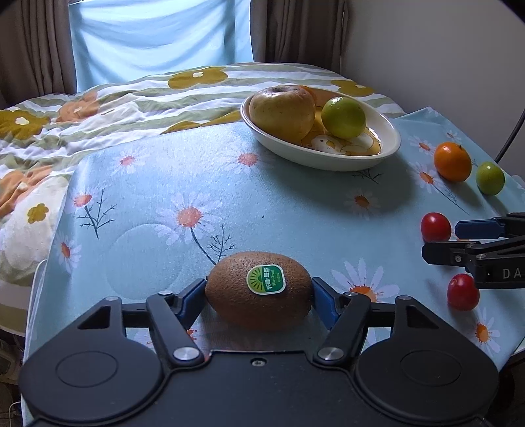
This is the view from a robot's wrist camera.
> What are the camera-frame x, y, z coordinates of the green apple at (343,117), in centimetres? The axes are x right, y down, z forward.
(9.8, -12.7, 25.1)
> Compute the position of the kiwi relative to the camera in centimetres. Axis convention: x right, y down, z forward.
(0.7, 4.3, 12.2)
